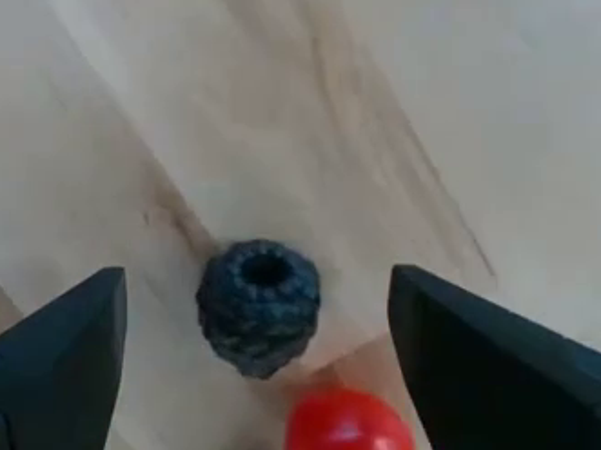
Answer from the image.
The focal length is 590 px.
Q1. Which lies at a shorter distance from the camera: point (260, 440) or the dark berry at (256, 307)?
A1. dark berry at (256, 307)

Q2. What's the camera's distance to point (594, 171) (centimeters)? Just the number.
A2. 12.0

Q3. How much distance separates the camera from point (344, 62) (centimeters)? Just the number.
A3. 10.7

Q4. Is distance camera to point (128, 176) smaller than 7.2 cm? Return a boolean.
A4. False

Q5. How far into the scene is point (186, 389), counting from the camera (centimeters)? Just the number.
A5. 12.7

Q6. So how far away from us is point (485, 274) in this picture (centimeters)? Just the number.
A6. 12.5

